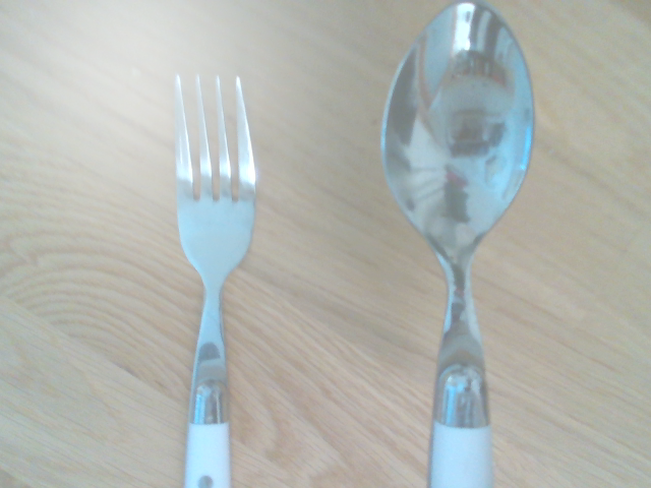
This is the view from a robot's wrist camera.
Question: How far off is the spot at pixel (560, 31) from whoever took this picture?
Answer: ~21.8 cm

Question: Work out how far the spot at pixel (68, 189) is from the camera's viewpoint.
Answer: ~21.7 cm

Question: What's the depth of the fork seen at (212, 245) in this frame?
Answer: ~21.6 cm

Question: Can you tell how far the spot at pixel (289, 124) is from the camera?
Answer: ~21.8 cm

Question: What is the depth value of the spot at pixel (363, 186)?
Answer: ~22.0 cm

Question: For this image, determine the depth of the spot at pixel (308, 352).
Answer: ~22.1 cm

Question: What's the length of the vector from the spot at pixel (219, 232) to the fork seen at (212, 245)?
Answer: ~0.5 cm

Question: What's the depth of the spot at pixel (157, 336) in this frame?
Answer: ~21.9 cm

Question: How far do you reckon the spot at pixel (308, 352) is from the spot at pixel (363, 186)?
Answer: ~6.3 cm

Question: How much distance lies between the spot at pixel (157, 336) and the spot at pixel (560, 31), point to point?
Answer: ~17.8 cm

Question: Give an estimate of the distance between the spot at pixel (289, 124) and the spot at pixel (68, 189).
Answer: ~8.0 cm

